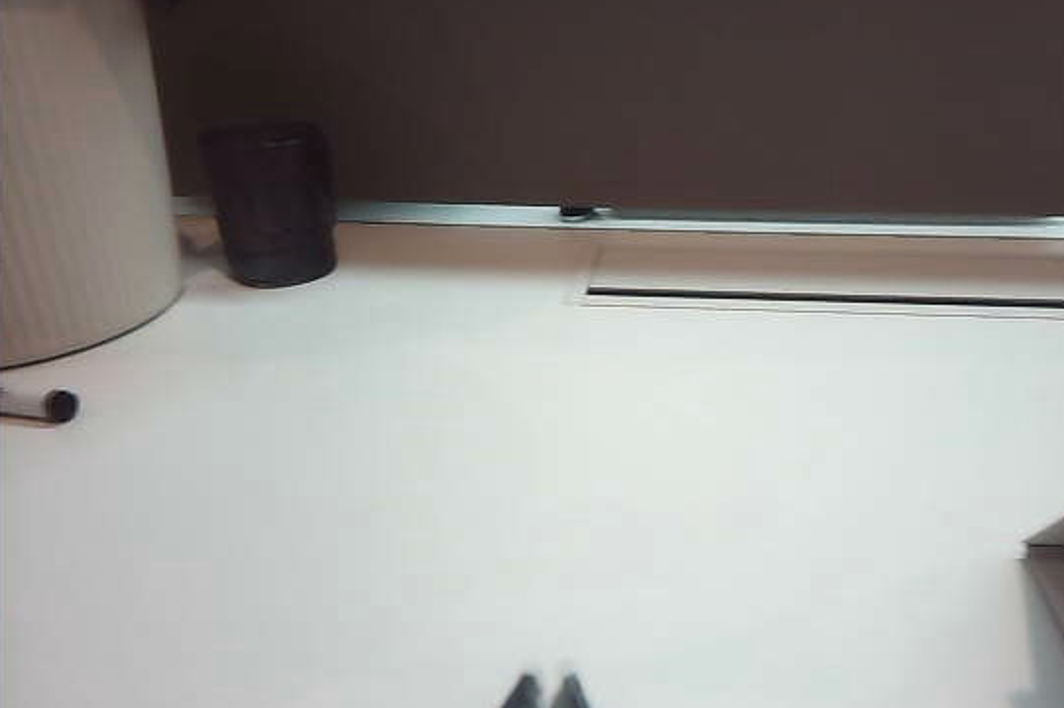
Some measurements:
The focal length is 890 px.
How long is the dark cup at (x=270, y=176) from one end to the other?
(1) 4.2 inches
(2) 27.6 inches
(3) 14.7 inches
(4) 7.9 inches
1
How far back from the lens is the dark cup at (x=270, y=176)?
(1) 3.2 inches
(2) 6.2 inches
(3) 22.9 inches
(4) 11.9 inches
3
